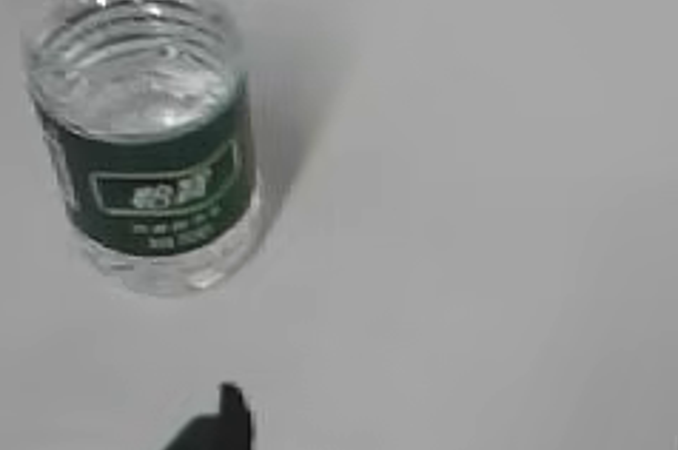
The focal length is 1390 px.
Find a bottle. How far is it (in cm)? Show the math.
Position in the image: (138, 75)
Opposite edges: (24, 45), (225, 5)
Apparent size = sqrt((225 - 24)^2 + (45 - 5)^2) = 205 px
True size ≈ 5.4 cm
Distance from the camera = focal length * true size / apparent size = 1390 * 5.4 / 205 = 36.6 cm
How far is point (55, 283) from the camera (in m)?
0.441
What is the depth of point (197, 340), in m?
0.432
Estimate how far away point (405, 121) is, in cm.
49.4
